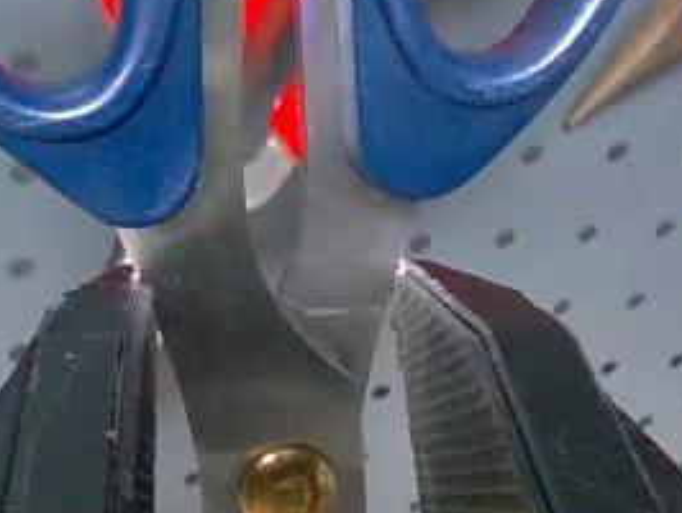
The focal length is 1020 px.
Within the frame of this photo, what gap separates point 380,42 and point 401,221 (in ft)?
0.062

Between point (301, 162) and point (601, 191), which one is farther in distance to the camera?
point (601, 191)

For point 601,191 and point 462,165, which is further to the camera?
point 601,191

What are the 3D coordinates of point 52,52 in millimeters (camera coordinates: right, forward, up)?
(-56, 190, 40)

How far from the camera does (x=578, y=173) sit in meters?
0.262

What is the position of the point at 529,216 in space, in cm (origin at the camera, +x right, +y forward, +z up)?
(4.6, 26.5, 1.0)

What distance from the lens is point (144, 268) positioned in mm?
95

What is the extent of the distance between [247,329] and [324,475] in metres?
0.020

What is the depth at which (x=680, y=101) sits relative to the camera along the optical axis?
26.0 cm

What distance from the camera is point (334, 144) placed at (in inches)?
3.65

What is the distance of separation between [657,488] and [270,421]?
0.044 m

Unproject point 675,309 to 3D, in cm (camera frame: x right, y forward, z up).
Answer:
(9.4, 30.7, -1.5)

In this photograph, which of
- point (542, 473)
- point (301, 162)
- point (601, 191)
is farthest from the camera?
point (601, 191)

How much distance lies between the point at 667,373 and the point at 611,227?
0.223ft

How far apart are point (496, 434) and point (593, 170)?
0.643 ft

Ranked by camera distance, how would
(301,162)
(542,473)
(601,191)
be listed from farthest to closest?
(601,191)
(301,162)
(542,473)

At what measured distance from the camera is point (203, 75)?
0.086m

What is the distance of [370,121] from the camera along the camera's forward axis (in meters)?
0.091

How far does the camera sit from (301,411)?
10.8 cm

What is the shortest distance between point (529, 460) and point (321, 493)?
0.042 metres

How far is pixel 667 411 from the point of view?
1.098 ft

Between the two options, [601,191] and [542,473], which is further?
[601,191]

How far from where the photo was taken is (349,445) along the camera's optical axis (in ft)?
0.363
